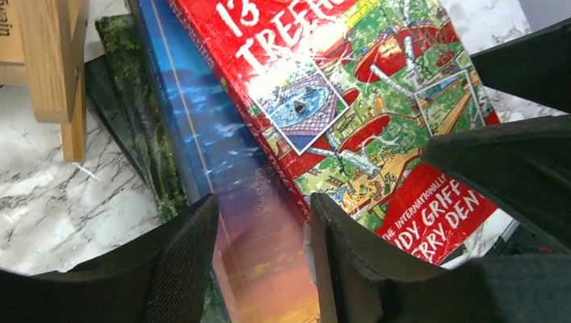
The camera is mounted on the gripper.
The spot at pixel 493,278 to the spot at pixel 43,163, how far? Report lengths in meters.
0.258 meters
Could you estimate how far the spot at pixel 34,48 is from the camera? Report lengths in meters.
0.113 meters
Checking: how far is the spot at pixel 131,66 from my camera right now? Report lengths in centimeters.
22.1 centimeters
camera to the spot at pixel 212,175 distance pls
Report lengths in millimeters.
169 millimeters
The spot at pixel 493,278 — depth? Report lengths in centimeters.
3.3 centimeters
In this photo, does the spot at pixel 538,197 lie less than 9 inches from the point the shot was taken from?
yes
